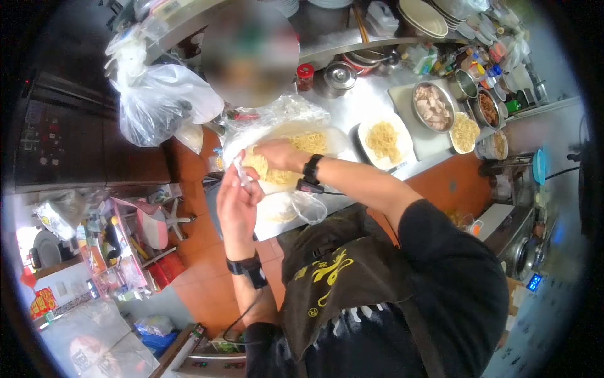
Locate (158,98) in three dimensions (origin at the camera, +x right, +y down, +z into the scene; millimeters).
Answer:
(-276, -179, 266)

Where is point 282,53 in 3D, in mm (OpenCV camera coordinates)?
(-50, -383, 439)

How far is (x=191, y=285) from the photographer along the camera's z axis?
1472 millimetres

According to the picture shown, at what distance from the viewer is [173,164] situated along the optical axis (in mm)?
1504

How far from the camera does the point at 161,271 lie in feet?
4.132

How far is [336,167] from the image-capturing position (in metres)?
0.411

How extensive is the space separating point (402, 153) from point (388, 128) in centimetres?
13.1

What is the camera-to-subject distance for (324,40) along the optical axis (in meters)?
0.440

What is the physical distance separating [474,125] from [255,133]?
998 mm

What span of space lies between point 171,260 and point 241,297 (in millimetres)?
1592

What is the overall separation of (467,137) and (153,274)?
2331 millimetres

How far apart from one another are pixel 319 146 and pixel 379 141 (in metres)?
0.232

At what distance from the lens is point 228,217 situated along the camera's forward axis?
290 millimetres

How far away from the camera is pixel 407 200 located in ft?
1.061

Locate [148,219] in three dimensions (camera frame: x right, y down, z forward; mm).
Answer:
(-1235, 234, 1197)

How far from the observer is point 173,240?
154.4 centimetres

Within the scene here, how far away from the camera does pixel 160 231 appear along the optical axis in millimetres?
1199
